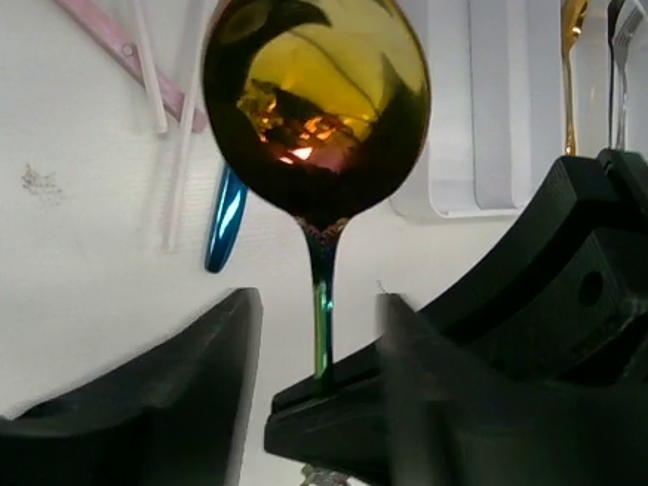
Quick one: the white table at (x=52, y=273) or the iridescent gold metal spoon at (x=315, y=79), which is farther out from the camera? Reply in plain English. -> The white table.
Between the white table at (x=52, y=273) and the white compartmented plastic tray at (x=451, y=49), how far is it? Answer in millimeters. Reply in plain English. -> 333 millimeters or so.
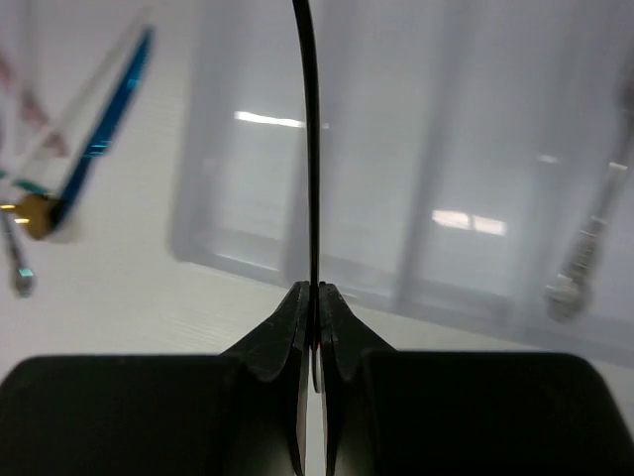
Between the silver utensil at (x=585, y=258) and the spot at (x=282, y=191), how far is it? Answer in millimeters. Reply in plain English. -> 219 millimeters or so.
